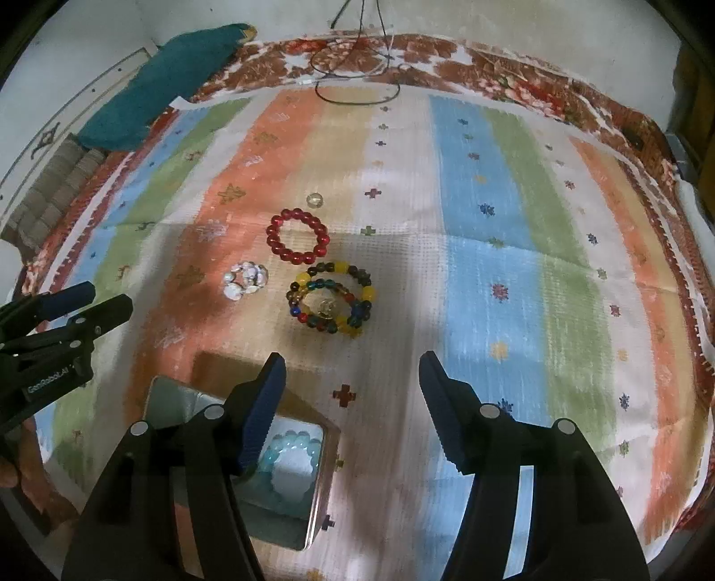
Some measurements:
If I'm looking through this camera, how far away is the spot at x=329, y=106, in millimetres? Maybe 422 mm.
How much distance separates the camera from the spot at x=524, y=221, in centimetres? Roughly 29 cm.
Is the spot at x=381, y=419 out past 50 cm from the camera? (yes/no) No
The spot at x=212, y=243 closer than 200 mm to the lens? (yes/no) No
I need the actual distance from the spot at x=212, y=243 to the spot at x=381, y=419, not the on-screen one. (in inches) It's about 10 in.
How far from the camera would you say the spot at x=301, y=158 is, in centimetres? About 35 cm.
